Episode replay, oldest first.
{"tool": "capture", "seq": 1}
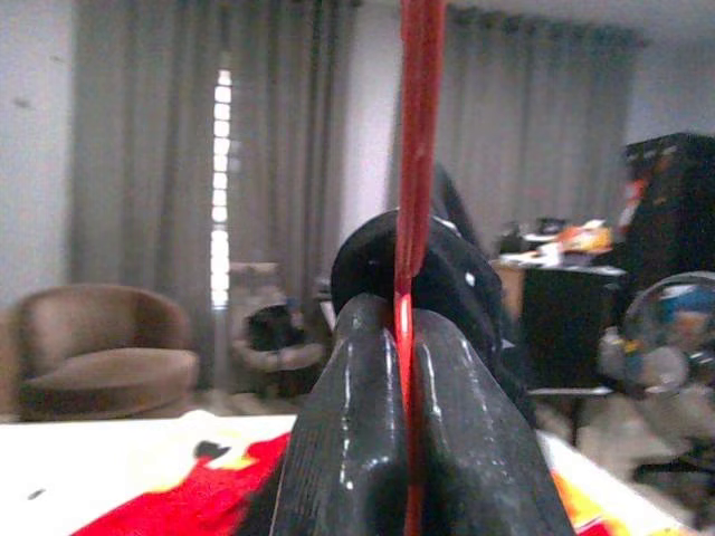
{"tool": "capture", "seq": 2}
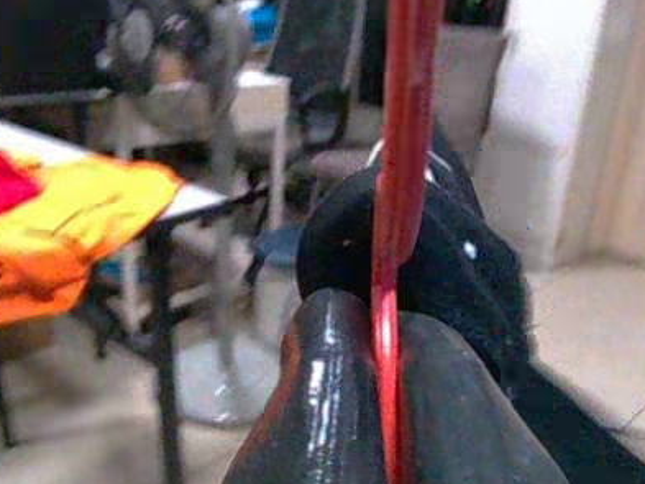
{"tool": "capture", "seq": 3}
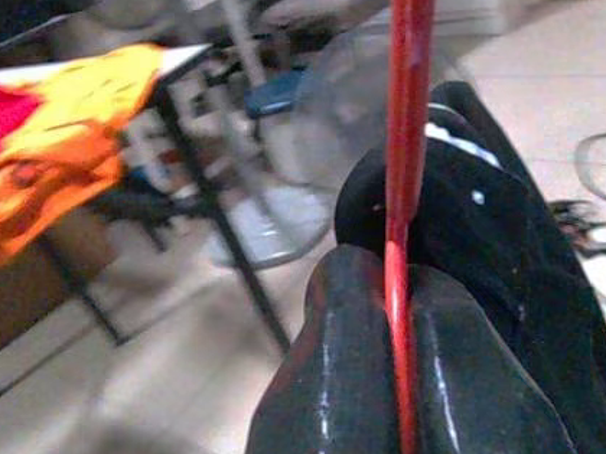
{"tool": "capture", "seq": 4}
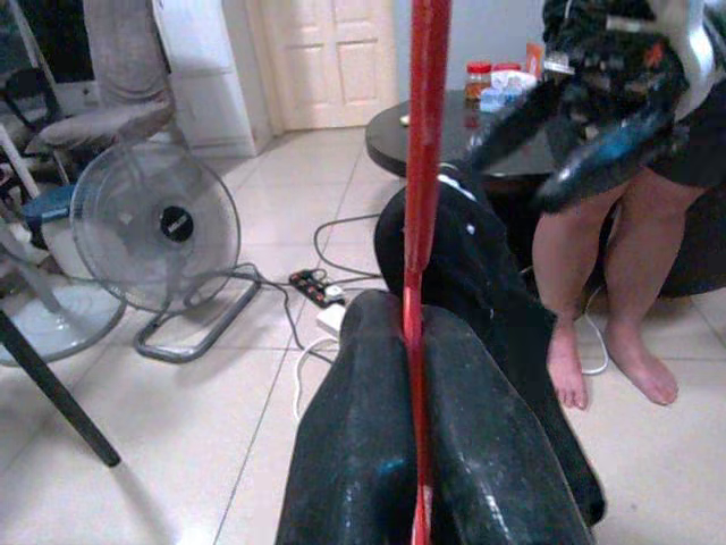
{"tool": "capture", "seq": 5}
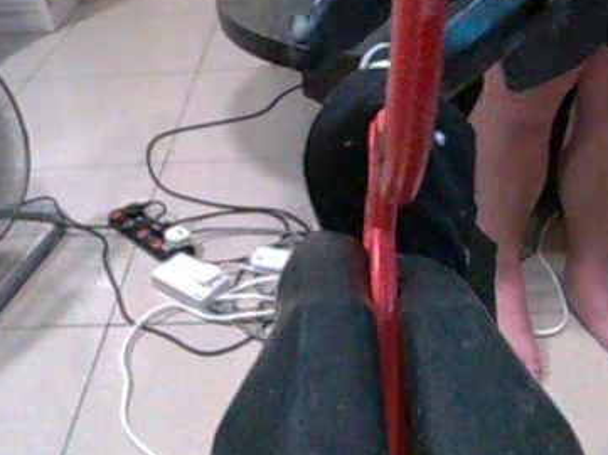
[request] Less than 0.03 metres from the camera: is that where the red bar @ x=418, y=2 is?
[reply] No
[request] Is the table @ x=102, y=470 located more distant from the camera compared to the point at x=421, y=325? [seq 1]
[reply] Yes
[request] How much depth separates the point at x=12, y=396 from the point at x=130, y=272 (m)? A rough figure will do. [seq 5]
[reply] 0.21 metres behind.
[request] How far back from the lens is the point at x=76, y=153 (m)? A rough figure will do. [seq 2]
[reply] About 0.95 metres from the camera.
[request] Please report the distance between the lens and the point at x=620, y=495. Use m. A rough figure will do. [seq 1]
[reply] 0.70 metres, roughly.
